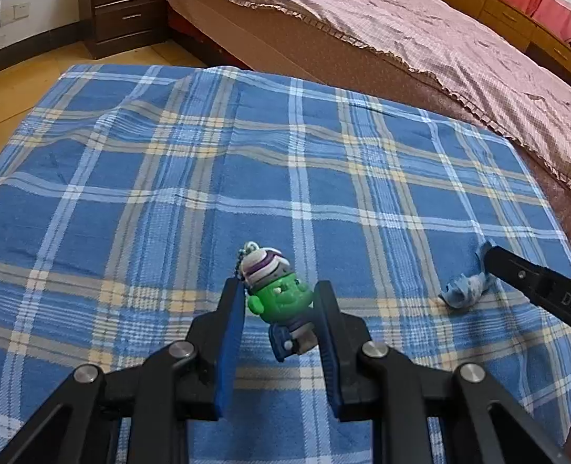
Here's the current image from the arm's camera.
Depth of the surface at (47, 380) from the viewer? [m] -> About 0.112 m
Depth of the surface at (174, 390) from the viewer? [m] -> About 0.068 m
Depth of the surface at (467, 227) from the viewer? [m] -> About 0.235 m
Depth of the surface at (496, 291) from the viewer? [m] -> About 0.202 m
